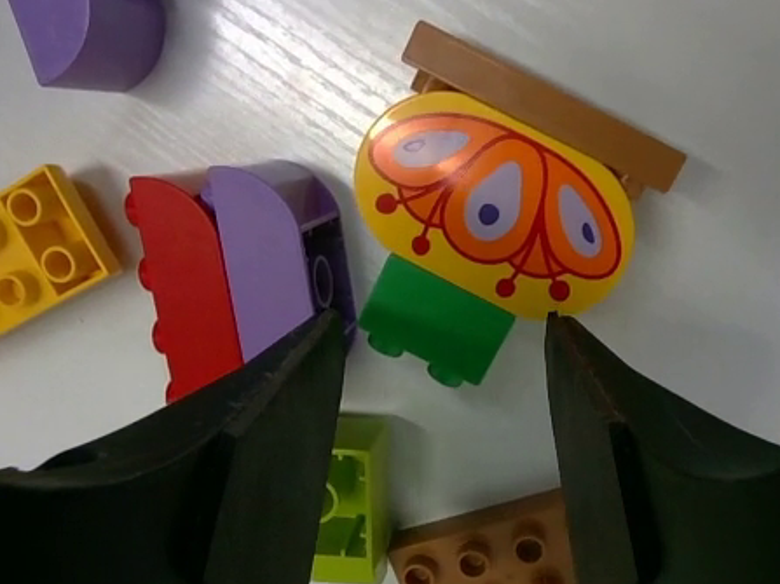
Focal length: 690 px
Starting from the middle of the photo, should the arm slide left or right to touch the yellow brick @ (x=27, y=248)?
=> left
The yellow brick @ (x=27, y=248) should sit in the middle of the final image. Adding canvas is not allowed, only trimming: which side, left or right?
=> right
